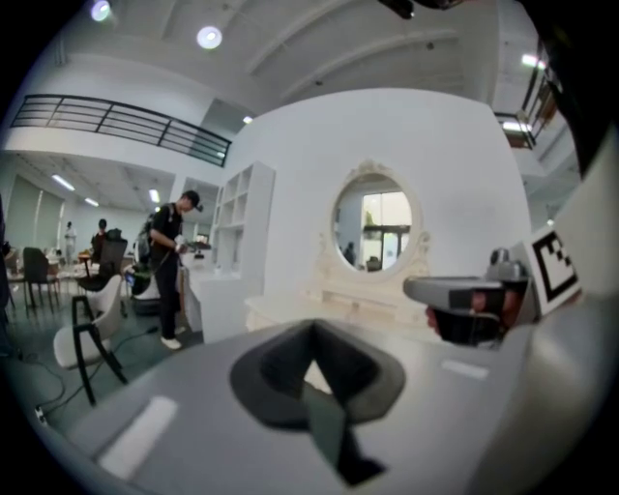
Checking: how far is point (250, 199) from my camera right now?
1.228 meters.
Say the depth of point (399, 174).
0.646 meters.
Along the viewing direction, how far away is point (236, 278)?
1.154 meters.
closer to camera: point (429, 155) or point (276, 287)?
Point (429, 155).
Between point (302, 277) and point (231, 209), which is further from where the shot was taken?
Point (231, 209).
